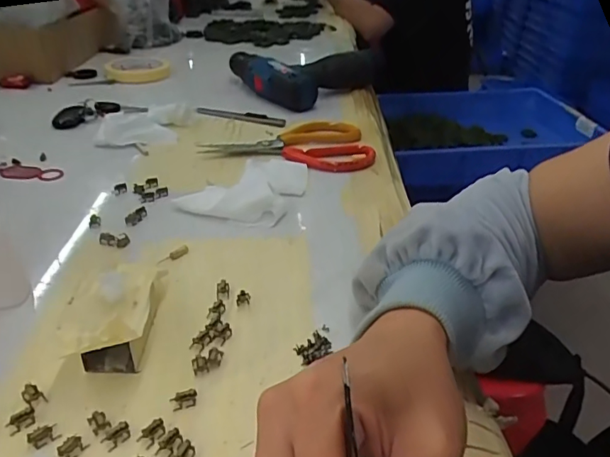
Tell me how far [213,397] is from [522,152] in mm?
985

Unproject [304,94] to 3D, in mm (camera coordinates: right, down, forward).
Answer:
(0, -180, 699)

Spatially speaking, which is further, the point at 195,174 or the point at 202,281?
the point at 195,174

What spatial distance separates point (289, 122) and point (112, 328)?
0.43m

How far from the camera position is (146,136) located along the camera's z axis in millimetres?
598

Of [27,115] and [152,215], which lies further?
[27,115]

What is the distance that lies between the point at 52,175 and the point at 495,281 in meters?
0.44

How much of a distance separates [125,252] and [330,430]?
28.8 centimetres

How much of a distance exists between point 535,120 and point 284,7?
70.4 cm

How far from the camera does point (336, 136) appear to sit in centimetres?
61.0

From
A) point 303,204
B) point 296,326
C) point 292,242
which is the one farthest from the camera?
point 303,204

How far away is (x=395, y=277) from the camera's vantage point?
31.1 cm

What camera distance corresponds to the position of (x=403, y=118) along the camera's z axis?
1202mm

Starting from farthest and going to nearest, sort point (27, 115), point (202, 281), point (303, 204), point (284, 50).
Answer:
point (284, 50) → point (27, 115) → point (303, 204) → point (202, 281)

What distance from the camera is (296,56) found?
107.8 centimetres

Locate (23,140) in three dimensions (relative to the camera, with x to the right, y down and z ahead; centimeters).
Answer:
(-44.5, -13.9, 81.9)

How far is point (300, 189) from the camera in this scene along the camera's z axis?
0.51 metres

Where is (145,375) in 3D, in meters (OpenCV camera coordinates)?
(-0.094, 0.087, 0.307)

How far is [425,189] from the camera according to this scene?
102.6 cm

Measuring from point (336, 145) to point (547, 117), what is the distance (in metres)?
0.88

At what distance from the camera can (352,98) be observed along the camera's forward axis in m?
0.76

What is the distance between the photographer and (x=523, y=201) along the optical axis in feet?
1.25

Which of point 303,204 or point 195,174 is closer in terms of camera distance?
point 303,204
